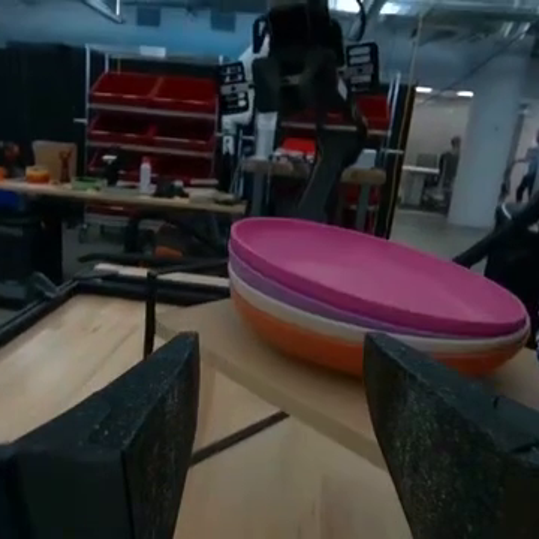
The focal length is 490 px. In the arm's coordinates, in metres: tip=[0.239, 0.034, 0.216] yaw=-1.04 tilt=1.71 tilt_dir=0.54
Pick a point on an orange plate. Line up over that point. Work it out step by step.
Orange plate: pixel (334, 342)
Spot straight below the gripper: below the picture
Offset right in the picture: about 0.040 m
Offset up in the picture: about 0.139 m
Picture right, in the arm's axes = (cos(yaw), sin(yaw)) = (cos(-1.04), sin(-1.04)) = (0.506, -0.862)
Picture up, in the arm's axes = (-sin(yaw), cos(yaw)) = (0.862, 0.506)
Move = offset right * picture right + offset up * picture up = 0.040 * (0.506, -0.862) + 0.139 * (0.862, 0.506) = (0.140, 0.036) m
Goal = tip + move = (0.239, 0.034) + (0.140, 0.036) = (0.379, 0.070) m
Length of the move = sqrt(0.140^2 + 0.036^2) = 0.145 m
Lined up already (within 0.02 m)? 0.145 >= 0.02, so no
